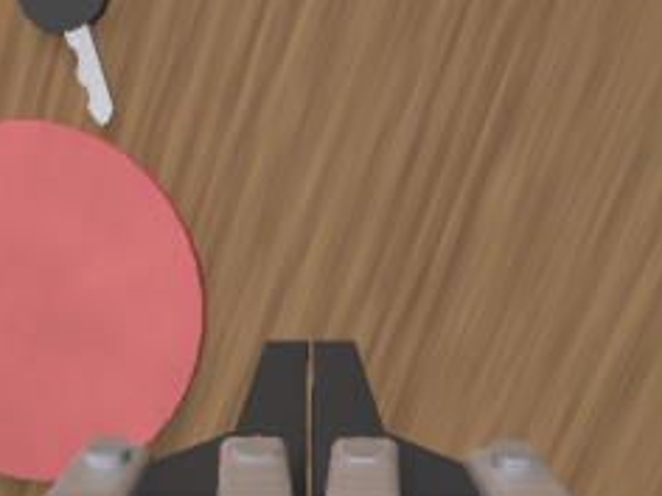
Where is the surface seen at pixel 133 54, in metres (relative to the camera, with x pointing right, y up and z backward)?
(-0.054, 0.052, -0.231)

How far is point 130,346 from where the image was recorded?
0.233 meters

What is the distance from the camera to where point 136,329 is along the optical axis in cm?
23.2

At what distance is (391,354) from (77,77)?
4.51 inches

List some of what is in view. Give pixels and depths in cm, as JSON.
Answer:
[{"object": "coaster", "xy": [37, 295], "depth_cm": 23.7}, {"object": "key", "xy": [68, 4], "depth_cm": 23.0}]

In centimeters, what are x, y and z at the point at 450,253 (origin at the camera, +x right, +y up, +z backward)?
(3.0, -0.2, -22.0)

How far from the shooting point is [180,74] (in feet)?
0.752

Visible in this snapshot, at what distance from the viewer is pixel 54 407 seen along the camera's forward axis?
238mm

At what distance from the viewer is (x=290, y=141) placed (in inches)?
8.87

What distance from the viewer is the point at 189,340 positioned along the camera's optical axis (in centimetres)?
23.0

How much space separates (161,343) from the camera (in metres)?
0.231

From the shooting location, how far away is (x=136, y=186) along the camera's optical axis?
0.229 metres
